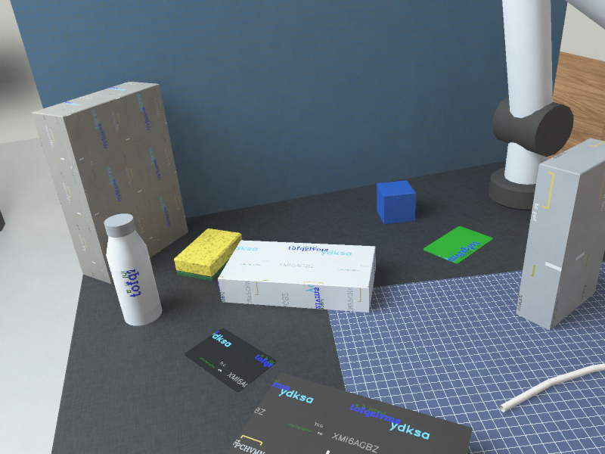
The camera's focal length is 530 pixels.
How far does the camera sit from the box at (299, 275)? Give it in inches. 23.9 in.
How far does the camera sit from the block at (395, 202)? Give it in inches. 29.8 in.
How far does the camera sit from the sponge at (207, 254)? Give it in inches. 26.8 in.
